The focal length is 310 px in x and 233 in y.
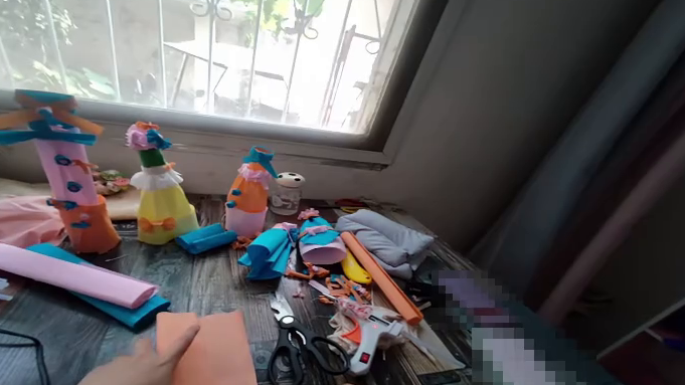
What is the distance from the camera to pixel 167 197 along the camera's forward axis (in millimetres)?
506

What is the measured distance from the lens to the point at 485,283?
622 millimetres

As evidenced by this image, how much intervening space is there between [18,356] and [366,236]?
545 mm

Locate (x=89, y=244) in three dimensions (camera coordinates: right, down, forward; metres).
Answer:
(-0.405, 0.110, 0.458)

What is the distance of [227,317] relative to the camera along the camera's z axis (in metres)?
0.384

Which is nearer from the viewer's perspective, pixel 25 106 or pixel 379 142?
pixel 25 106

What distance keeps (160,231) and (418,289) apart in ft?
1.538

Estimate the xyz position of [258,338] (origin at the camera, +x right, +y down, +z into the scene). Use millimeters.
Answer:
(-107, 249, 361)

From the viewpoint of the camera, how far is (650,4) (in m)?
0.870

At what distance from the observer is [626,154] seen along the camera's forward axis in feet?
2.592

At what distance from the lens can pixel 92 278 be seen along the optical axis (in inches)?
14.40

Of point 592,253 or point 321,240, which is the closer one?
point 321,240

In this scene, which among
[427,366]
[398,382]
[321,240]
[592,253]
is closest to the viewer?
[398,382]

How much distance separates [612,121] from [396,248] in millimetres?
610

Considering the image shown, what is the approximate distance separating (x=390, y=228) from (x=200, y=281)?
0.389 metres

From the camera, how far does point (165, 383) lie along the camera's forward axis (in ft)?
0.750

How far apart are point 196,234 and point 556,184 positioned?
2.878ft

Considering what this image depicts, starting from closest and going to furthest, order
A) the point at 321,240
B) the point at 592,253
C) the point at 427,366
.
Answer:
the point at 427,366, the point at 321,240, the point at 592,253

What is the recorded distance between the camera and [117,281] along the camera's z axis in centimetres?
36.8

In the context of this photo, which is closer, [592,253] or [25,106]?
[25,106]

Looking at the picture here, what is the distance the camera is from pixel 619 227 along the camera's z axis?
2.674ft

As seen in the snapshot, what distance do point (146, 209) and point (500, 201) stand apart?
1066 mm

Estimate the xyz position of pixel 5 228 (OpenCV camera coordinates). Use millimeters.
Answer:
(-493, 70, 414)
